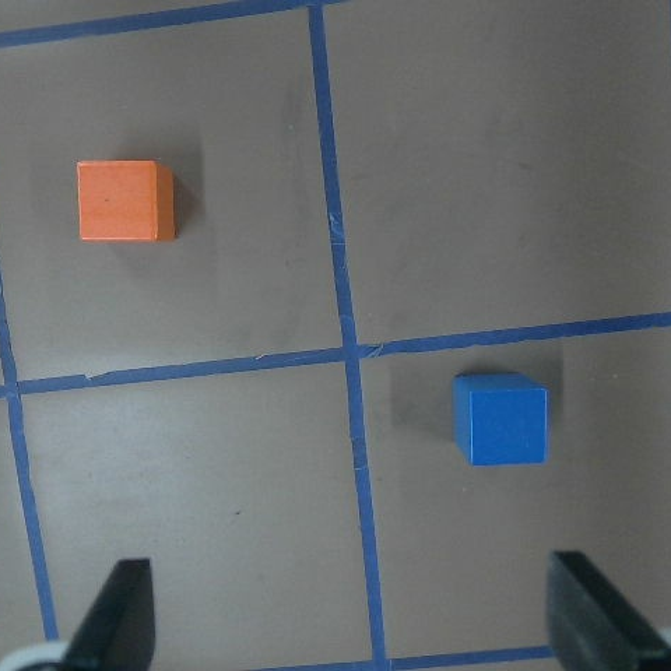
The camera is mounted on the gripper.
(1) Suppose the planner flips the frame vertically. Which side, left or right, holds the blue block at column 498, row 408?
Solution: Right
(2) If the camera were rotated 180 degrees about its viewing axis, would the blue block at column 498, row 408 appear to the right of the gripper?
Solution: No
